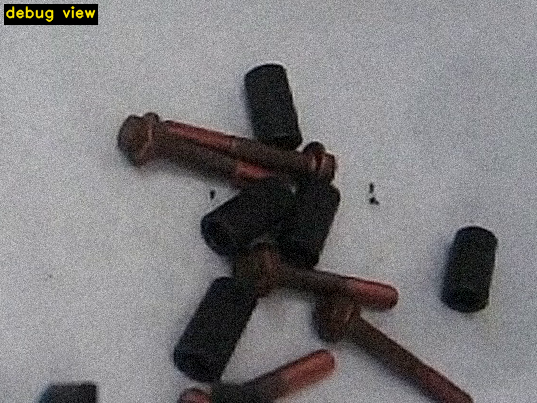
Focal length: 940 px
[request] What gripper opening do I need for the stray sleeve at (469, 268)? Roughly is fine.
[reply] About 19 millimeters.
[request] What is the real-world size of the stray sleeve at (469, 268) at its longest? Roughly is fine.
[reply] About 38 millimeters.
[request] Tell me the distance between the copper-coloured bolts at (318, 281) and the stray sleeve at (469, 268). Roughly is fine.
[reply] About 77 millimeters.
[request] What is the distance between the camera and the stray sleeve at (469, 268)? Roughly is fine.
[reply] About 386 millimeters.
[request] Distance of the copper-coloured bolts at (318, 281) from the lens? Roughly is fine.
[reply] About 350 millimeters.
